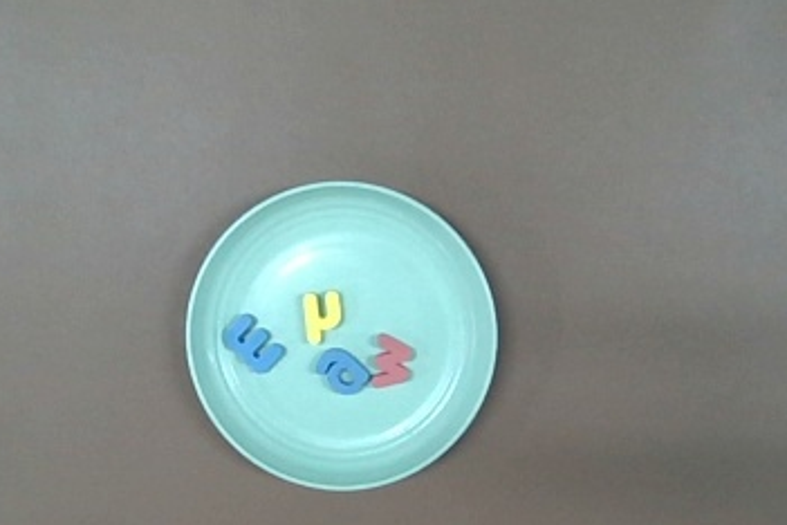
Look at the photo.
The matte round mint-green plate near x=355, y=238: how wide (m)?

I'd put it at 0.200 m.

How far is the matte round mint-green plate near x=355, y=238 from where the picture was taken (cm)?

It's about 56.7 cm away.

